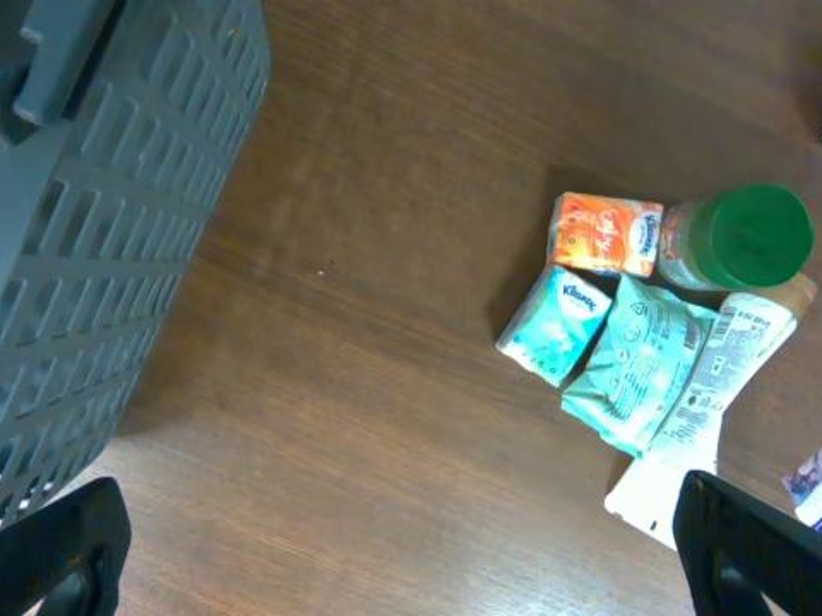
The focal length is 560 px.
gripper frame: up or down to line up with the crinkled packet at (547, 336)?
down

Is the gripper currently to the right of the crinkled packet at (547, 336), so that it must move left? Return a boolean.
false

